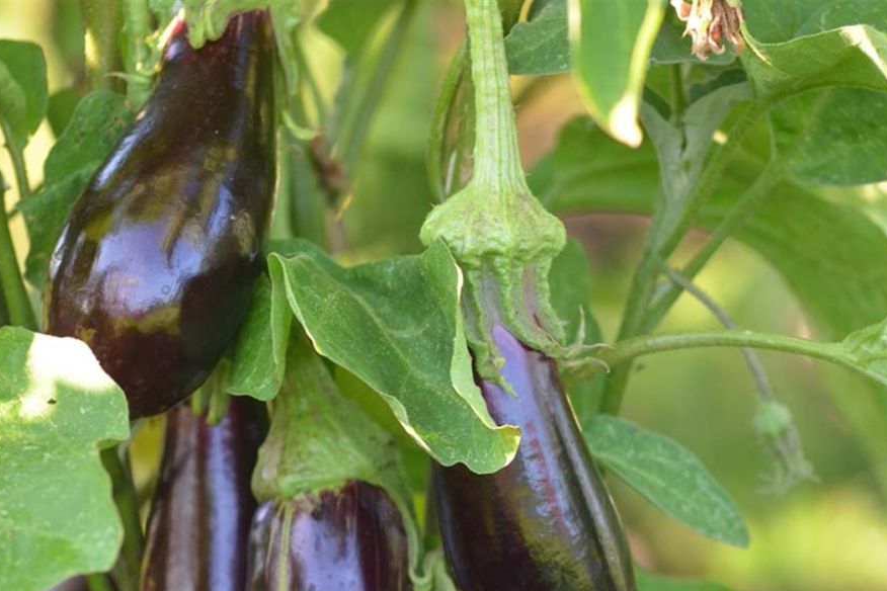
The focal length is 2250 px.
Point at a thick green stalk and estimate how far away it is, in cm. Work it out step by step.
Pixel: (666, 247)
Opposite edges: (601, 408), (753, 103)
Size in pixels = √((753 − 601)² + (408 − 103)²) = 341 px
True size ≈ 11.0 cm
Distance from the camera = focal length × true size ÷ size in pixels = 2250 × 11.0 ÷ 341 = 72.6 cm
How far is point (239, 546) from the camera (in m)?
0.729
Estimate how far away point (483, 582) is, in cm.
66.7
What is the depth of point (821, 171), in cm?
73.5
